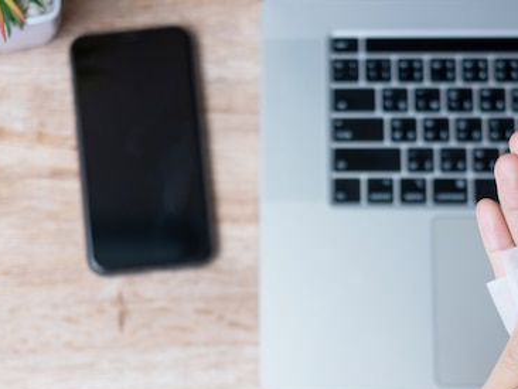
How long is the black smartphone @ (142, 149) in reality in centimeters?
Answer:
13.9 centimetres
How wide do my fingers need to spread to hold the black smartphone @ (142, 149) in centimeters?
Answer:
7.2 centimetres
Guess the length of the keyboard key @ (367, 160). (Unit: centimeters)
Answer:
3.9 centimetres
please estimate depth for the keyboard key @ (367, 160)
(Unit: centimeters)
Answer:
77.9 centimetres
